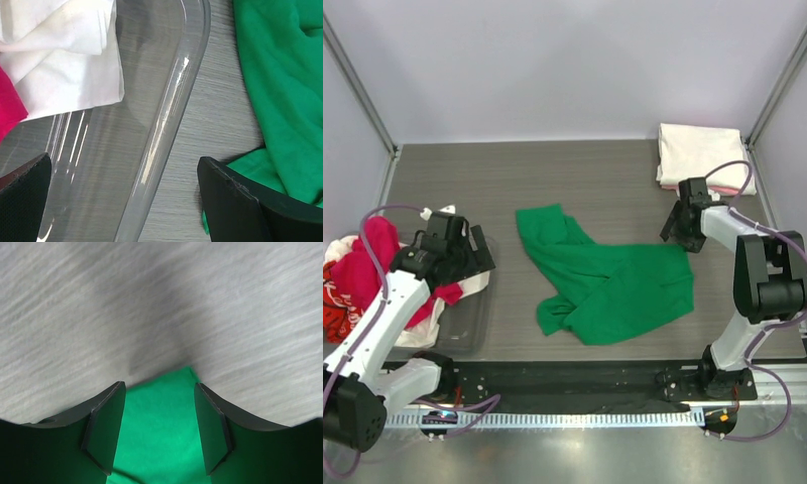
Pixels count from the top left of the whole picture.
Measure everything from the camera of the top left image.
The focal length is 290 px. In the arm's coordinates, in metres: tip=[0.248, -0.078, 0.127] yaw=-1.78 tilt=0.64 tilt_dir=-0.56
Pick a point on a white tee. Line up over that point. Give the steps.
White tee: at (60, 45)
Where the gripper would land: (96, 112)
Error right in the picture ≈ -0.029 m
Error up in the picture ≈ 0.058 m
Picture right, in the arm's axes = (cos(yaw), sin(yaw)) = (cos(-1.78), sin(-1.78)) = (-0.208, -0.978)
Picture up, in the arm's axes = (-sin(yaw), cos(yaw)) = (0.978, -0.208)
Move = error right × picture right + error up × picture up = -0.029 × (-0.208, -0.978) + 0.058 × (0.978, -0.208) = (0.063, 0.016) m
Goal = tip + move = (0.248, -0.078) + (0.063, 0.016) = (0.311, -0.062) m
Length of the move = √(0.063² + 0.016²) = 0.065 m
Lined up to begin with (within 0.02 m)? 0.065 ≥ 0.02, so no
